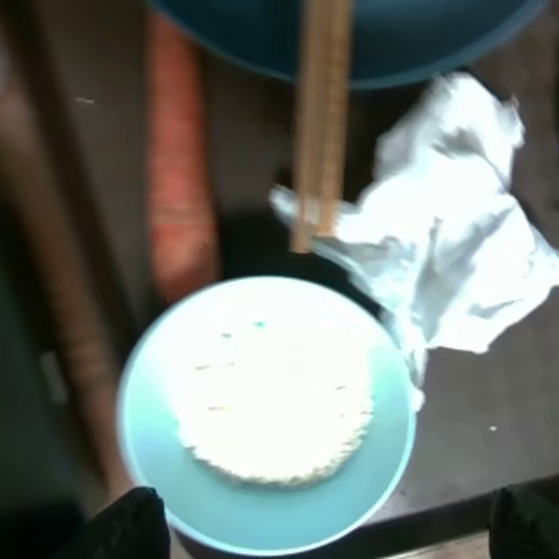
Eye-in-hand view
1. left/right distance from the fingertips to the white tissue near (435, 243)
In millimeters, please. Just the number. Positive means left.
-47
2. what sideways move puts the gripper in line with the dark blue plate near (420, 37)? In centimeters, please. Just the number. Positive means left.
-4.1
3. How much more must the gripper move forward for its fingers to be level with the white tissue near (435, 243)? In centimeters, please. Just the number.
15.1
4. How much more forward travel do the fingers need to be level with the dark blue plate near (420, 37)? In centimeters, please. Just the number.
19.2
